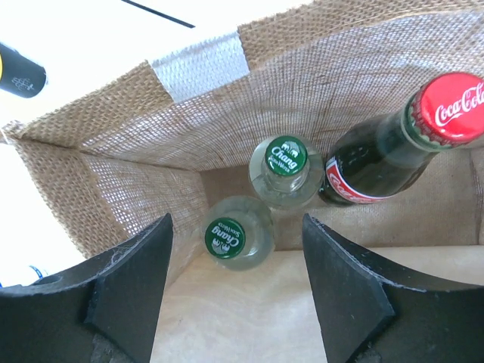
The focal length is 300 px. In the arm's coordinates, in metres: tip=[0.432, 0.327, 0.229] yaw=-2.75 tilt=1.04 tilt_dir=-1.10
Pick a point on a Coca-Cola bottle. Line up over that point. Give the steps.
Coca-Cola bottle: at (453, 108)
Where the gripper would land: (248, 225)
Offset right in the image: about 0.085 m
Offset up in the image: about 0.038 m
Image right, in the arm's axes = (cos(yaw), sin(yaw)) = (cos(-2.75), sin(-2.75)) = (-0.924, -0.382)
Image up, in the arm's axes = (-sin(yaw), cos(yaw)) = (0.382, -0.924)
Move = offset right * image right + offset up * image up = 0.085 * (-0.924, -0.382) + 0.038 * (0.382, -0.924) = (-0.064, -0.068) m
New position = tip + move = (0.432, 0.327) + (-0.064, -0.068) = (0.368, 0.259) m
Length of the move = sqrt((-0.064)^2 + (-0.068)^2) = 0.093 m
Lined up before the move (within 0.02 m)? 0.093 >= 0.02, so no
